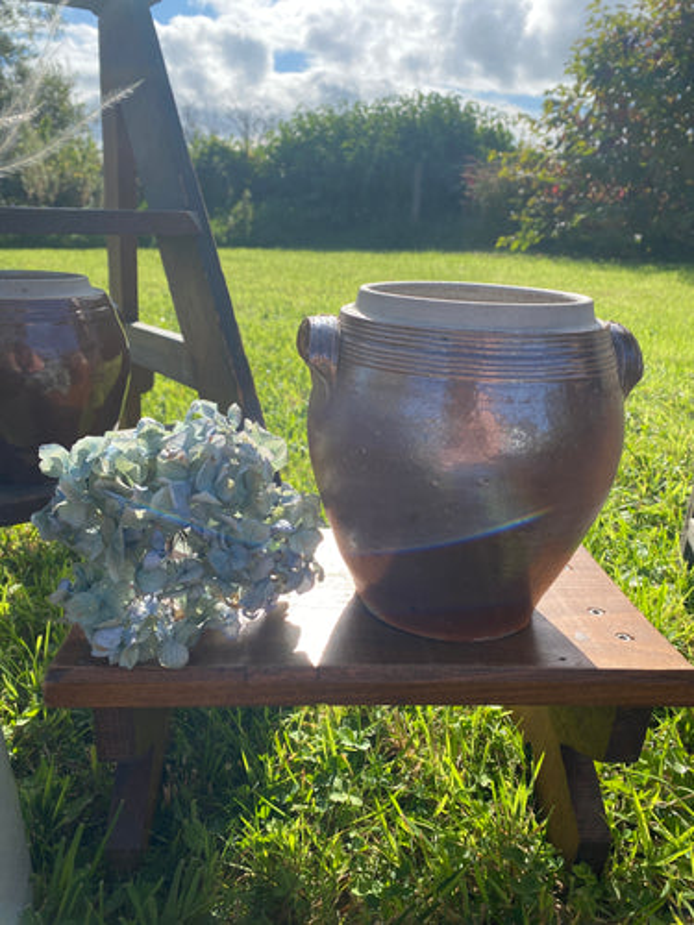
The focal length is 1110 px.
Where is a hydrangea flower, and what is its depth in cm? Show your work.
Pixel: (176, 533)
Edge pixels: (58, 589), (313, 496)
Span in the image = √((313 - 58)² + (589 - 496)²) = 271 px
Physical span ≈ 19.5 cm
Depth = focal length · physical span / span in the image = 1110 · 19.5 / 271 = 79.9 cm
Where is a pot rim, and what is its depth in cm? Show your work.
Pixel: (472, 306)
Edge pixels: (345, 306), (593, 313)
Span in the image = √((593 - 345)² + (313 - 306)²) = 248 px
Physical span ≈ 17.5 cm
Depth = focal length · physical span / span in the image = 1110 · 17.5 / 248 = 78.3 cm
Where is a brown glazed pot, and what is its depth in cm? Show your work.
Pixel: (465, 446)
Edge pixels: (432, 635), (491, 287)
Span in the image = √((491 - 432)² + (635 - 287)²) = 353 px
Physical span ≈ 24.9 cm
Depth = focal length · physical span / span in the image = 1110 · 24.9 / 353 = 78.3 cm
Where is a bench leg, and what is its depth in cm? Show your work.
Pixel: (578, 770)
Edge pixels: (574, 863), (583, 707)
Span in the image = √((583 - 574)² + (863 - 707)²) = 156 px
Physical span ≈ 12.2 cm
Depth = focal length · physical span / span in the image = 1110 · 12.2 / 156 = 86.8 cm
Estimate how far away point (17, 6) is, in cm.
97.1
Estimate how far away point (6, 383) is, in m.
1.002
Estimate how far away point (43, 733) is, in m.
0.991
